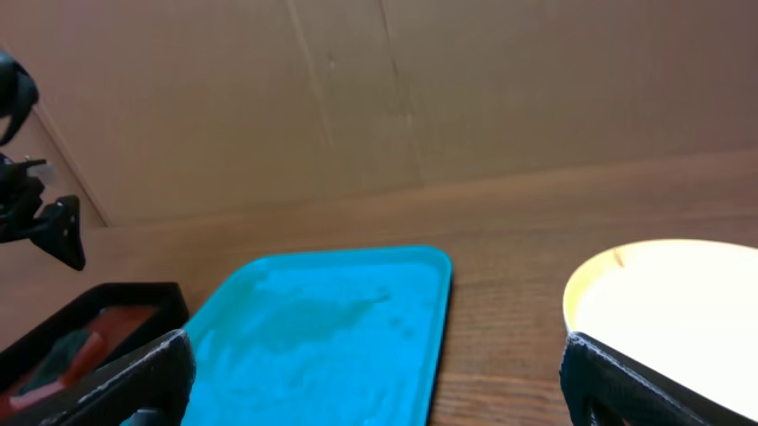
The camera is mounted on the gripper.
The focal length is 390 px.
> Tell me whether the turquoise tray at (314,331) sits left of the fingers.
Yep.
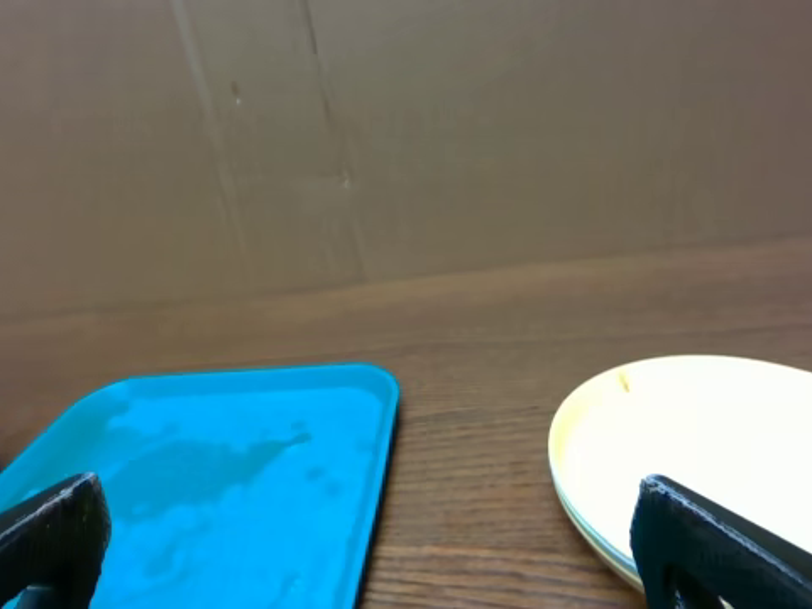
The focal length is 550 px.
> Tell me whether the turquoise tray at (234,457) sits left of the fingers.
Yep.
